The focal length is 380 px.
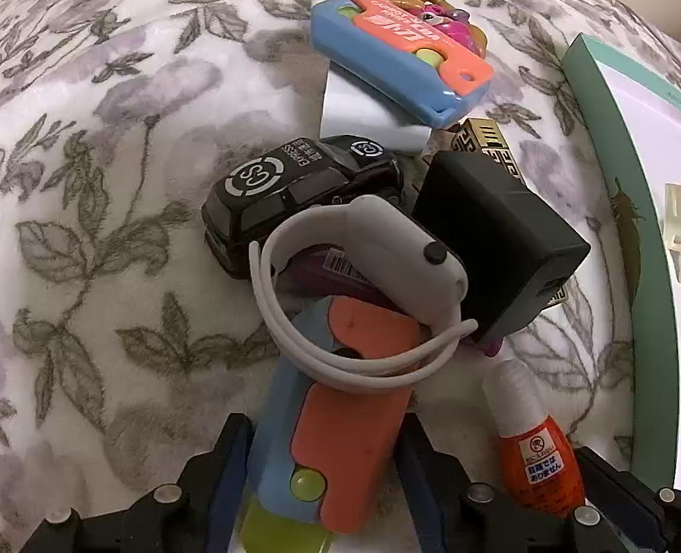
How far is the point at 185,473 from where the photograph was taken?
0.262 feet

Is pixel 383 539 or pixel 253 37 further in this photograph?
pixel 253 37

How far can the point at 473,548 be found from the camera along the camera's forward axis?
5.9 cm

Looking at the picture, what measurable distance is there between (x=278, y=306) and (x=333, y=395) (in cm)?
2.9

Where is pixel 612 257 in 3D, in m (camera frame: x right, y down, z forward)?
(0.132, -0.014, 0.149)

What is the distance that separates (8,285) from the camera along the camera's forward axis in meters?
0.123

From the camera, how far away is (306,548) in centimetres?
9.4

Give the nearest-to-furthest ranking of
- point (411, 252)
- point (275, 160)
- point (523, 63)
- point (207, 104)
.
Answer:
1. point (411, 252)
2. point (275, 160)
3. point (207, 104)
4. point (523, 63)

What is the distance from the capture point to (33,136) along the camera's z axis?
0.148 meters

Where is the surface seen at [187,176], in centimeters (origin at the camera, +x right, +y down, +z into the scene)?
(-6.2, -4.3, 14.3)

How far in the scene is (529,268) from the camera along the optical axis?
3.40 inches

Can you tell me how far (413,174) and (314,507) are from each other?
128mm

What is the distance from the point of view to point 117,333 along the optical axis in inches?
4.79

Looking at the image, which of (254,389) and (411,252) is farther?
(254,389)

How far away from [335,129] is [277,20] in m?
0.105

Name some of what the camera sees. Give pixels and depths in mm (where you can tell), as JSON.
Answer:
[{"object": "black toy car", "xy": [303, 194], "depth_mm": 111}, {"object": "white watch band", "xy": [369, 298]}, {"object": "blue-and-orange toy knife", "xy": [339, 432], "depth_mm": 97}]

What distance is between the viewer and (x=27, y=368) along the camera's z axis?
0.113 m

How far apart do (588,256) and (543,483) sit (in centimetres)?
10.3
